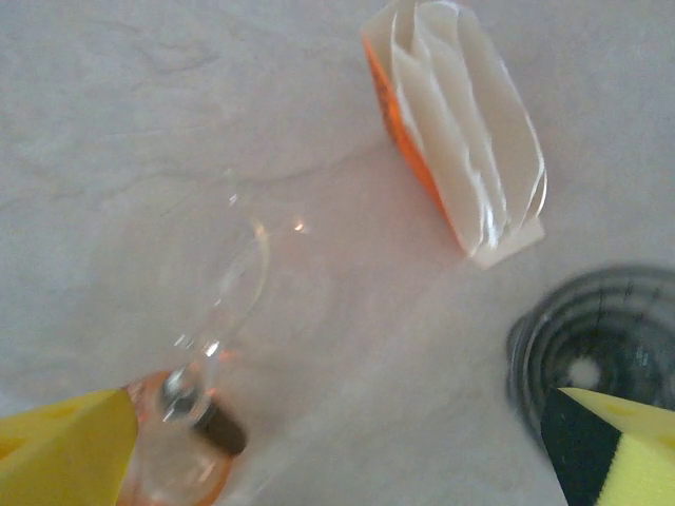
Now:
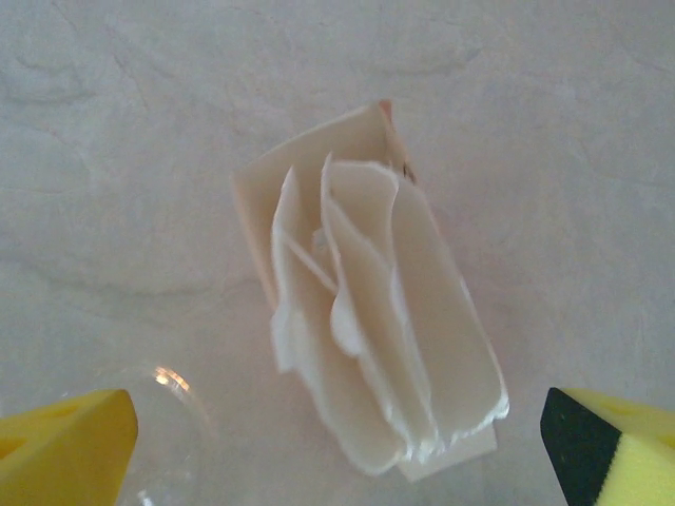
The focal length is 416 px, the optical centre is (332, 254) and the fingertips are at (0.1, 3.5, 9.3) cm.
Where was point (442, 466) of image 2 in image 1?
[507, 253]
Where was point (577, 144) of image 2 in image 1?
[580, 26]
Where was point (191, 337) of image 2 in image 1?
[312, 203]
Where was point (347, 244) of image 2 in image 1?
[434, 46]
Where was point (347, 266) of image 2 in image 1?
[434, 59]
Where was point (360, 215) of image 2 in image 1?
[439, 30]
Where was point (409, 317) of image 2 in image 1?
[476, 104]
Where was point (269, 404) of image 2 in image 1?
[374, 236]
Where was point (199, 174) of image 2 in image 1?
[302, 95]
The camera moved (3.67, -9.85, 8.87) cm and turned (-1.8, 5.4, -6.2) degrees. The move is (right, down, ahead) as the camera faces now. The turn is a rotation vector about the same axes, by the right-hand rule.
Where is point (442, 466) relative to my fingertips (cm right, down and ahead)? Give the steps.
Same point in image 1: (507, 253)
Lens distortion: small
With the camera's turn undone = (507, 253) rotated by (1.8, -5.4, 6.2) degrees = (462, 256)
Disparity in y = 256 - 466 = -210 px
Pixels from centre = 256 - 254 = 2 px
Depth = (focal length × move down - pixels from centre × move ahead) / disparity = (416 × (-9.85) - 2 × 8.87) / (-210) = (-4097.6 - 17.74) / (-210) = -4115.34 / (-210) = 19.6 cm
Right of the camera = (x - centre x) × depth / focal length = (442 - 332) × 19.6 / 416 = 5.2 cm
Down from the camera = (y - centre y) × depth / focal length = (466 - 254) × 19.6 / 416 = 10.0 cm
Offset = (right, down, depth) - fingertips = (5.2, 10.0, 19.6) - (0.1, 3.5, 9.3) = (5.1, 6.5, 10.3) cm
Is that point where the fingertips would close? no
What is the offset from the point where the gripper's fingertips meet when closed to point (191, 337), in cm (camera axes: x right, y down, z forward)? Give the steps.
Same point in image 1: (312, 203)
Lens distortion: small
With the camera's turn undone = (312, 203) rotated by (1.8, -5.4, 6.2) degrees = (279, 185)
Disparity in y = 185 - 337 = -152 px
Pixels from centre = 185 - 254 = -69 px
Depth = (focal length × move down - pixels from centre × move ahead) / disparity = (416 × (-9.85) - (-69) × 8.87) / (-152) = (-4097.6 - (-612.03)) / (-152) = -3485.57 / (-152) = 22.9 cm
Right of the camera = (x - centre x) × depth / focal length = (191 - 332) × 22.9 / 416 = -7.8 cm
Down from the camera = (y - centre y) × depth / focal length = (337 - 254) × 22.9 / 416 = 4.6 cm
Offset = (right, down, depth) - fingertips = (-7.8, 4.6, 22.9) - (0.1, 3.5, 9.3) = (-7.9, 1.1, 13.6) cm
Is that point where the fingertips would close? no
